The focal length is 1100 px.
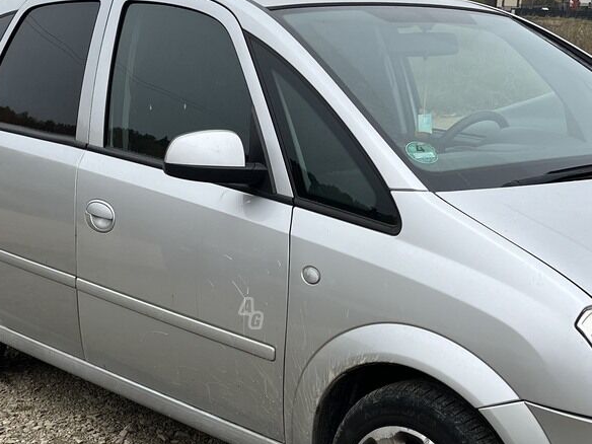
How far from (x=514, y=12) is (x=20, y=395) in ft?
9.24

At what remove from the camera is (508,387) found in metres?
2.87

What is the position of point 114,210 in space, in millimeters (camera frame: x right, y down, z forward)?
(-674, -42, 4056)

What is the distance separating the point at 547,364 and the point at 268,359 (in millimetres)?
1050

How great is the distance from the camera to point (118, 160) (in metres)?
4.13

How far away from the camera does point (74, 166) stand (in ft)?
14.0

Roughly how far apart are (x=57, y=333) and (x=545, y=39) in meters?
2.32

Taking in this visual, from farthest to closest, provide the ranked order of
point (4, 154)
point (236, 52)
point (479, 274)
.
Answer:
1. point (4, 154)
2. point (236, 52)
3. point (479, 274)

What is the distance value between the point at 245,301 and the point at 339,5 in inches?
47.6

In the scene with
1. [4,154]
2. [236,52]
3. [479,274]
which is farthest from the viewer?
[4,154]

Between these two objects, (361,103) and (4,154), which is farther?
(4,154)

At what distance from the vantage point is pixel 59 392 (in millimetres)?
5127

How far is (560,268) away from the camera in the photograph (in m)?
2.92

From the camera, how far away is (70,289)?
4.31 meters

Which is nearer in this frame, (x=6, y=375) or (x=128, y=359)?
(x=128, y=359)

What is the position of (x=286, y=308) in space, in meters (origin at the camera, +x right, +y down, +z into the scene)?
(-0.03, 0.27, 3.46)

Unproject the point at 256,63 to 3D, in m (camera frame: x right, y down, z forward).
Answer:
(-0.13, -0.53, 3.75)

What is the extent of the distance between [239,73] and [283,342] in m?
0.95

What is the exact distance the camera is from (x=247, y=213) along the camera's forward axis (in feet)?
11.8

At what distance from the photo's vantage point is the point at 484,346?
293cm

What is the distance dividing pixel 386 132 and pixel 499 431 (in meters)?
1.02

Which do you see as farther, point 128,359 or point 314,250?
point 128,359

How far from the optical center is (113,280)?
13.4ft
